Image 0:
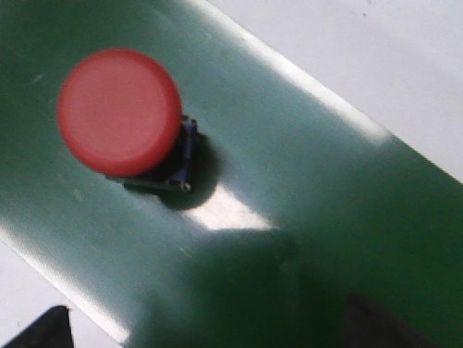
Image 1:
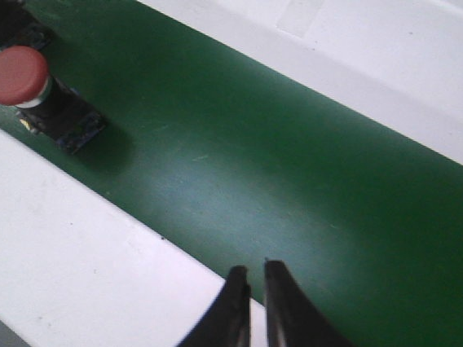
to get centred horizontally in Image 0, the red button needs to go right.
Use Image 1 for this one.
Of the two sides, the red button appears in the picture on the left.
